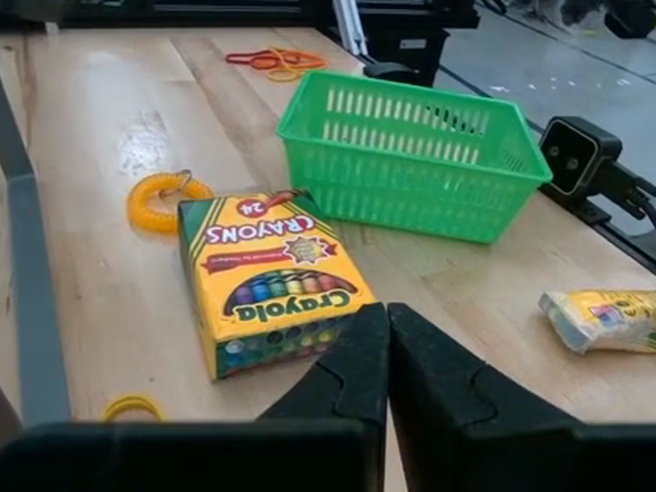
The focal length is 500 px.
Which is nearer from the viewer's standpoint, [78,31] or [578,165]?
[578,165]

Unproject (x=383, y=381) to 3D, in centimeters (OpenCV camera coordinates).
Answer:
(0.8, 2.0, 7.2)

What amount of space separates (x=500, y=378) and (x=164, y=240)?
237mm

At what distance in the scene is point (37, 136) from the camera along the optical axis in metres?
0.350

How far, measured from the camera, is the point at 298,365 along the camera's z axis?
0.218m

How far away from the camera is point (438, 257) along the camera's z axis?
0.290m

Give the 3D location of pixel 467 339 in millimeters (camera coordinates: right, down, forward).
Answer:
(68, 46, 241)

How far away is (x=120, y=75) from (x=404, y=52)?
0.425 metres

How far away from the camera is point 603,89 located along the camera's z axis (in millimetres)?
3130

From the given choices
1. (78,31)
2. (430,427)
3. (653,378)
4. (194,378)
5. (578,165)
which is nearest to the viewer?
(430,427)

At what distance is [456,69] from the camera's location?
3.193m

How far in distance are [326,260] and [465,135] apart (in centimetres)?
18.1

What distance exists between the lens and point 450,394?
0.065 metres

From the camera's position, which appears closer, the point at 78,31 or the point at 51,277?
the point at 51,277

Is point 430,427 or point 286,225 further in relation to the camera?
point 286,225

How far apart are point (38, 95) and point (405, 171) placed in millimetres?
313

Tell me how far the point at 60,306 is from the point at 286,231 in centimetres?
11.0

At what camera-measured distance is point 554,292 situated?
251 mm

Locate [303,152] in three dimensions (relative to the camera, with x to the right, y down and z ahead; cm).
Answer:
(-1.3, -5.2, 27.2)

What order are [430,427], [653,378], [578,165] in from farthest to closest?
1. [578,165]
2. [653,378]
3. [430,427]

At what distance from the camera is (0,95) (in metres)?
0.267

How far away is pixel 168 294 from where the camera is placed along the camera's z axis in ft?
0.800
